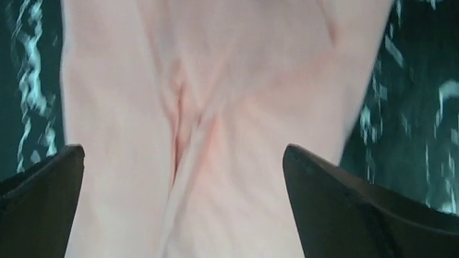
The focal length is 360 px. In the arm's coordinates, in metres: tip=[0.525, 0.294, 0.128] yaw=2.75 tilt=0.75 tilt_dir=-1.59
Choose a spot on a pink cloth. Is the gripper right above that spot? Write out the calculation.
Pink cloth: at (226, 3)
Going straight down, the gripper lands at: (235, 106)
Gap right in the image ≈ -0.006 m
Gap up in the image ≈ 0.070 m
Image right, in the arm's axes = (cos(yaw), sin(yaw)) = (cos(2.75), sin(2.75)) = (-0.924, 0.382)
Image up, in the arm's axes = (-sin(yaw), cos(yaw)) = (-0.382, -0.924)
Move = gap right × image right + gap up × image up = -0.006 × (-0.924, 0.382) + 0.070 × (-0.382, -0.924) = (-0.021, -0.067) m
Target = tip + move = (0.525, 0.294) + (-0.021, -0.067) = (0.504, 0.227) m
Distance to move = √((-0.021)² + (-0.067)²) = 0.070 m
Lined up (within 0.02 m)? 0.070 ≥ 0.02, so no
